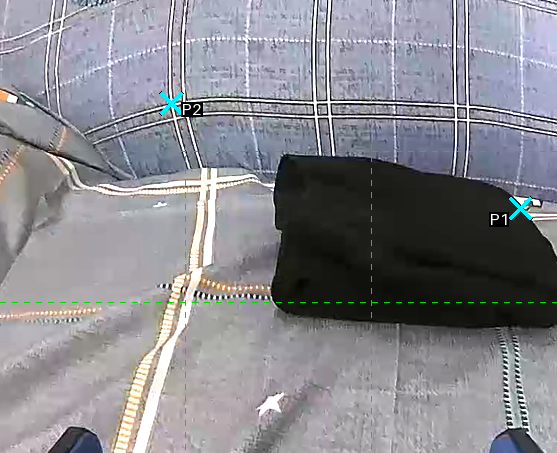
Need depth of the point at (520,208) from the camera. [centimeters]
35.6
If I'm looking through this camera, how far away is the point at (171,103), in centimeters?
49.4
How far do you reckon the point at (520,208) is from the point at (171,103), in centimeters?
37.3
